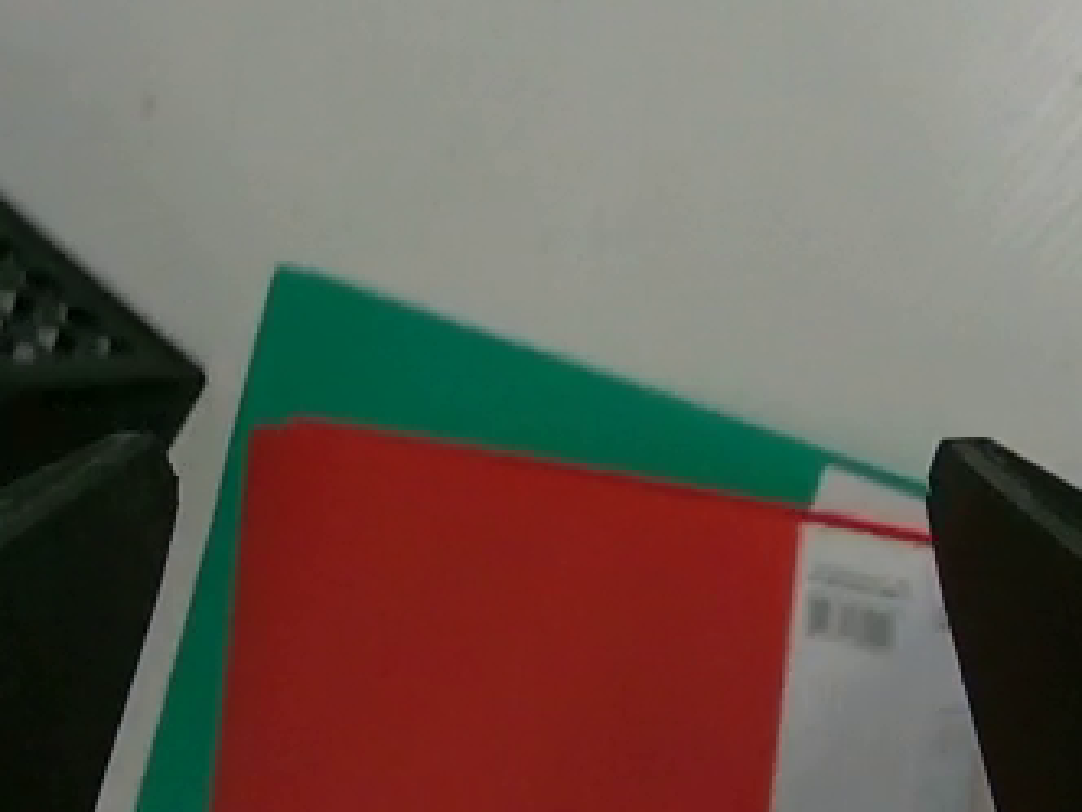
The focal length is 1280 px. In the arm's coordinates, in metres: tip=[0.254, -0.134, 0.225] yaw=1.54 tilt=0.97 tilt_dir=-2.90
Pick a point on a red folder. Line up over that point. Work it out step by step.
Red folder: pixel (490, 797)
Spot straight below the gripper: (874, 402)
Offset right in the picture ≈ -0.113 m
Offset up in the picture ≈ -0.120 m
Picture right, in the arm's axes = (cos(yaw), sin(yaw)) = (cos(1.54), sin(1.54)) = (0.031, 1.000)
Picture up, in the arm's axes = (-sin(yaw), cos(yaw)) = (-1.000, 0.031)
Move = offset right * picture right + offset up * picture up = -0.113 * (0.031, 1.000) + (-0.120) * (-1.000, 0.031) = (0.116, -0.117) m
New position = tip + move = (0.254, -0.134) + (0.116, -0.117) = (0.370, -0.251) m
Length of the move = sqrt(0.116^2 + (-0.117)^2) = 0.165 m
Lined up already (within 0.02 m)? 0.165 >= 0.02, so no
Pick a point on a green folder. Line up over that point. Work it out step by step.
Green folder: pixel (360, 366)
Spot straight below the gripper: (874, 402)
Offset right in the picture ≈ -0.167 m
Offset up in the picture ≈ 0.011 m
Picture right, in the arm's axes = (cos(yaw), sin(yaw)) = (cos(1.54), sin(1.54)) = (0.031, 1.000)
Picture up, in the arm's axes = (-sin(yaw), cos(yaw)) = (-1.000, 0.031)
Move = offset right * picture right + offset up * picture up = -0.167 * (0.031, 1.000) + 0.011 * (-1.000, 0.031) = (-0.016, -0.167) m
New position = tip + move = (0.254, -0.134) + (-0.016, -0.167) = (0.238, -0.301) m
Length of the move = sqrt((-0.016)^2 + (-0.167)^2) = 0.168 m
Lined up already (within 0.02 m)? 0.168 >= 0.02, so no
